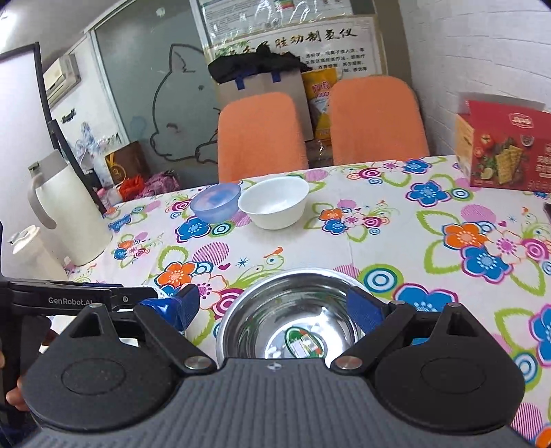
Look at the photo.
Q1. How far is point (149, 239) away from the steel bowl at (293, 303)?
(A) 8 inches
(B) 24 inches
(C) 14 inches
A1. (C) 14 inches

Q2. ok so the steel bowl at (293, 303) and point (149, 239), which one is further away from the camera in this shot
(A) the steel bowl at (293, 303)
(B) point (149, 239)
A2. (B) point (149, 239)

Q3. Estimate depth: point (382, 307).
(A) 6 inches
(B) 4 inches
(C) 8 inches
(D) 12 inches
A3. (B) 4 inches

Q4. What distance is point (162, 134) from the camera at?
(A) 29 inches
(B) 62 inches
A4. (B) 62 inches

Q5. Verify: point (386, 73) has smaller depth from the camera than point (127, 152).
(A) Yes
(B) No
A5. (A) Yes

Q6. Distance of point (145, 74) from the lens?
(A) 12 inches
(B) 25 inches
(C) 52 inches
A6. (C) 52 inches

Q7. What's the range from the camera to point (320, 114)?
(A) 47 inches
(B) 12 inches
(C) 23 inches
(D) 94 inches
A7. (A) 47 inches

